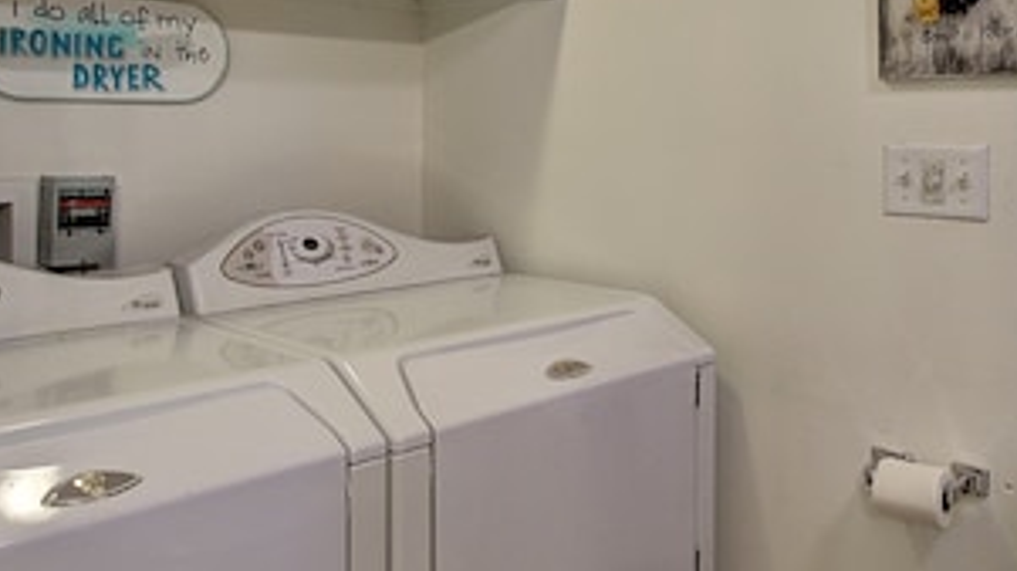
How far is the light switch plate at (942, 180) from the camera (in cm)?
159.5
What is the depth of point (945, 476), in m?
1.563
